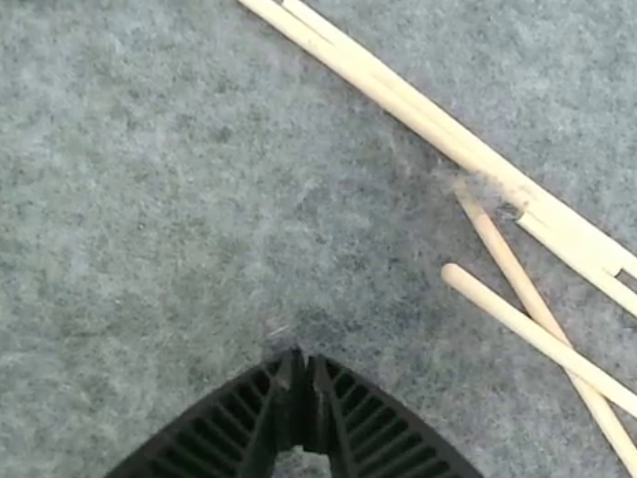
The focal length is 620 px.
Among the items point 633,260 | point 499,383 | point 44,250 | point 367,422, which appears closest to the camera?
point 367,422

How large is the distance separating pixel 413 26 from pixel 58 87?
0.359ft

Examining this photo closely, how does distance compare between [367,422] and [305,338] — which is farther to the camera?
[305,338]

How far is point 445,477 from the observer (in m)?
0.09

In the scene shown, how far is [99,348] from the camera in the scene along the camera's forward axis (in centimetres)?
14.9

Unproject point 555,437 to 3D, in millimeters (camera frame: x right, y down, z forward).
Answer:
(70, 59, 178)

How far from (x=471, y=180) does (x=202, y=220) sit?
8.4 cm

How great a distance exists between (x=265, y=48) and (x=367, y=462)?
13.0 centimetres

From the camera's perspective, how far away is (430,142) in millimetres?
192

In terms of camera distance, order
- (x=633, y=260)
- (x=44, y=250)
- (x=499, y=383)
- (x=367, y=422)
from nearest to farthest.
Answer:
(x=367, y=422), (x=44, y=250), (x=499, y=383), (x=633, y=260)

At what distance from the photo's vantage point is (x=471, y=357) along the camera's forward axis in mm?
177

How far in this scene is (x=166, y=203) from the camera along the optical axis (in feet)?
0.54

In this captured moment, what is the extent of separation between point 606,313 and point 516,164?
56 mm

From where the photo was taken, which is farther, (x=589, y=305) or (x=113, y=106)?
(x=589, y=305)

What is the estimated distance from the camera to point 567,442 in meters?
0.18

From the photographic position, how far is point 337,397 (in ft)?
0.38

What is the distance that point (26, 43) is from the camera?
16.6 cm

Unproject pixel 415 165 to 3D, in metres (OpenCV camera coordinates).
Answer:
(0.030, -0.022, 0.189)

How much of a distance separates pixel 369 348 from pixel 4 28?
126 millimetres

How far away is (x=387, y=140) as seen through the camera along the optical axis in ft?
0.62

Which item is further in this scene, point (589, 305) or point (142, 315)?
point (589, 305)

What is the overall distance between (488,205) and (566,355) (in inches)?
2.02

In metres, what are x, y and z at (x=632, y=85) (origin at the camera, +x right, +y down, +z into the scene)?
(0.116, -0.057, 0.227)
